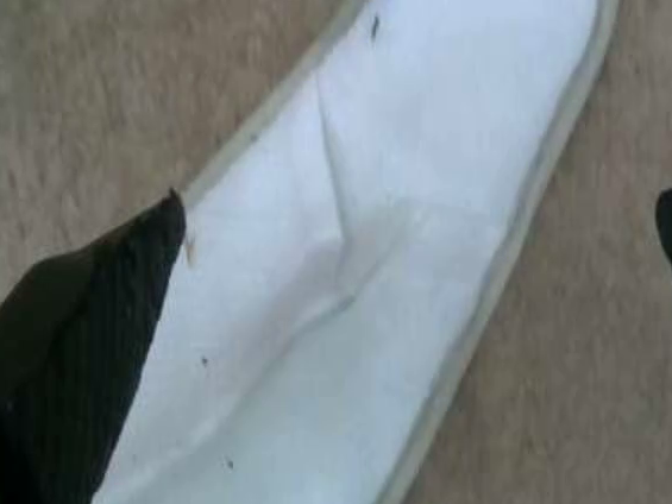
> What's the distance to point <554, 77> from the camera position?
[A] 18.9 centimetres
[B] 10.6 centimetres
A
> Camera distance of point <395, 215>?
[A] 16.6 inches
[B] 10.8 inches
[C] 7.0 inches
C
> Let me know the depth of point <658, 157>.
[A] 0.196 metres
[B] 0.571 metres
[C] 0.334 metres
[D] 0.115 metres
A
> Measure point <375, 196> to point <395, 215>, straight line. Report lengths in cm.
0.8 centimetres
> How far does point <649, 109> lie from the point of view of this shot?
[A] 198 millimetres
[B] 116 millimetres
A
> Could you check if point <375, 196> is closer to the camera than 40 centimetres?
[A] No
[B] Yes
B
